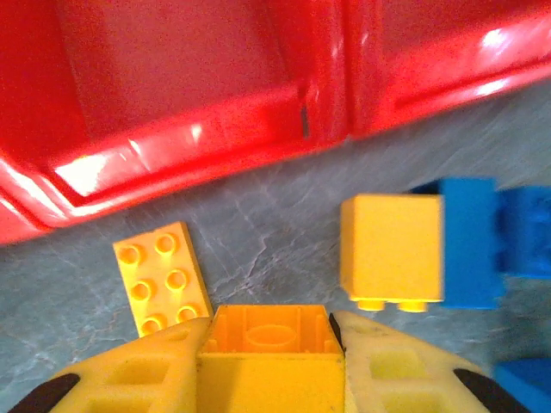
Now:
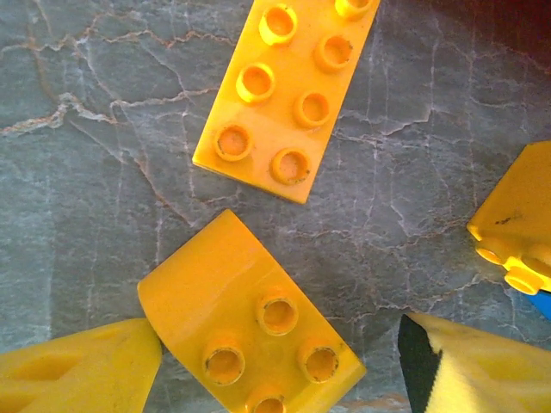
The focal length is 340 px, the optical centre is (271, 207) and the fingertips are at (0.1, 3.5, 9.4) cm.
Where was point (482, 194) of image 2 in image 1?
[335, 257]
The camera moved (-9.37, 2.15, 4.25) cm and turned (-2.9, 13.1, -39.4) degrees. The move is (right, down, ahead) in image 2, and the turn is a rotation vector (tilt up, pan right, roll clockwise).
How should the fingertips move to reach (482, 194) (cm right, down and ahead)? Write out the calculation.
Match in image 1: (335, 257)
Lens distortion: small
With the camera's turn undone = (335, 257) rotated by (2.9, -13.1, 39.4) degrees = (222, 244)
Shift in x = 222 - 482 = -260 px
Pixels from centre = 222 - 271 = -49 px
Depth = (focal length · move right - pixels from centre · move ahead) / shift = (340 · (-9.37) - (-49) · 4.25) / (-260) = (-3185.8 - (-208.25)) / (-260) = -2977.55 / (-260) = 11.5 cm
Right of the camera = (x - centre x) · depth / focal length = (482 - 271) · 11.5 / 340 = 7.1 cm
Down from the camera = (y - centre y) · depth / focal length = (194 - 207) · 11.5 / 340 = -0.4 cm
Offset = (right, down, depth) - fingertips = (7.1, -0.4, 11.5) - (0.1, 3.5, 9.4) = (7.0, -3.9, 2.1) cm
Between the fingers? no
